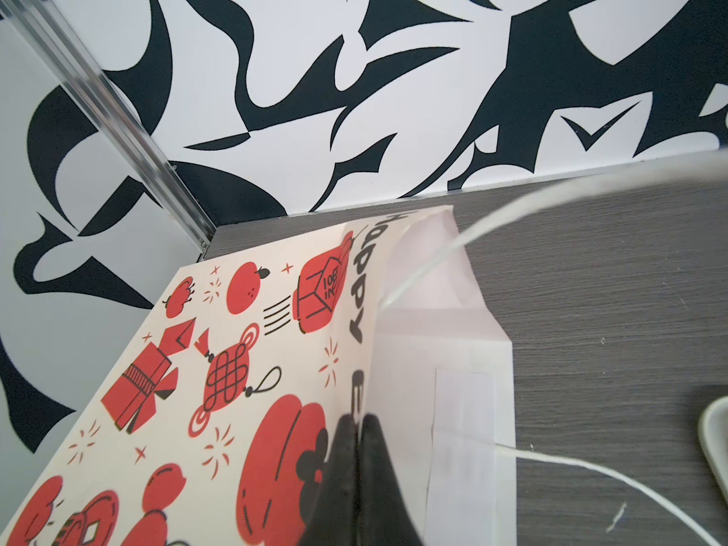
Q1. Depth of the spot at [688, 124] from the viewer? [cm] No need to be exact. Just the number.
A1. 39

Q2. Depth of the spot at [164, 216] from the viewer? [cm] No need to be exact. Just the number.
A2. 47

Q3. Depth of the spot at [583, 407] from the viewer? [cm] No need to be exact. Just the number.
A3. 25

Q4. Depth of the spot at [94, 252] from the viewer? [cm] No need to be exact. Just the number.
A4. 36

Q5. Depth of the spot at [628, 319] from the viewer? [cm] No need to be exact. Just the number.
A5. 29

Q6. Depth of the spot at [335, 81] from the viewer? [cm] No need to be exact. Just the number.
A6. 36

